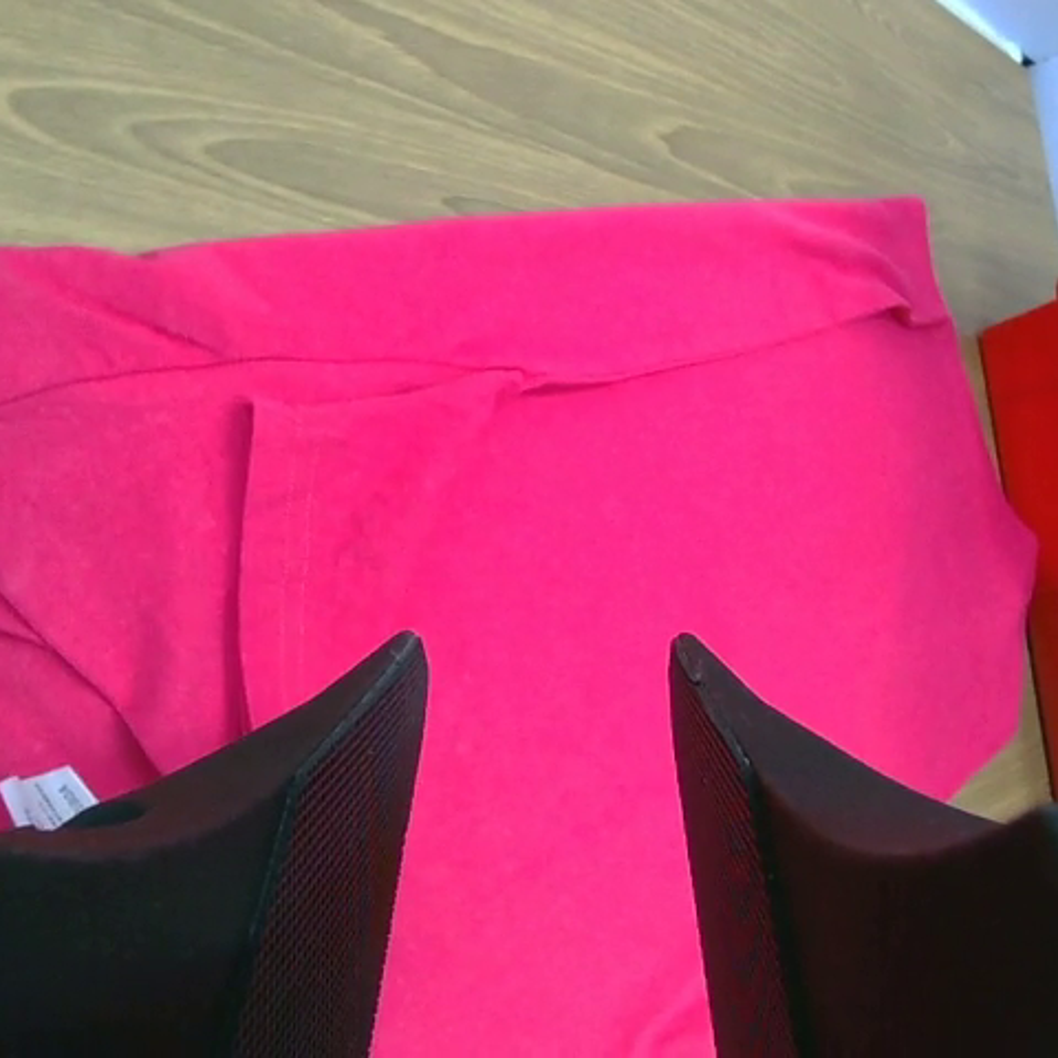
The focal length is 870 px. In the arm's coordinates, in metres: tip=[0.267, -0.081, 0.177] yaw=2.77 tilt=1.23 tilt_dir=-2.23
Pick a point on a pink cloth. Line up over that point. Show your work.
Pink cloth: at (556, 441)
Where the gripper would land: (241, 697)
Error right in the picture ≈ 0.122 m
Error up in the picture ≈ 0.114 m
Picture right, in the arm's axes = (cos(yaw), sin(yaw)) = (cos(2.77), sin(2.77)) = (-0.932, 0.363)
Picture up, in the arm's axes = (-sin(yaw), cos(yaw)) = (-0.363, -0.932)
Move = error right × picture right + error up × picture up = 0.122 × (-0.932, 0.363) + 0.114 × (-0.363, -0.932) = (-0.155, -0.062) m
New position = tip + move = (0.267, -0.081) + (-0.155, -0.062) = (0.112, -0.143) m
Distance to move = √((-0.155)² + (-0.062)²) = 0.167 m
Lined up before moving (within 0.02 m)? 0.167 ≥ 0.02, so no
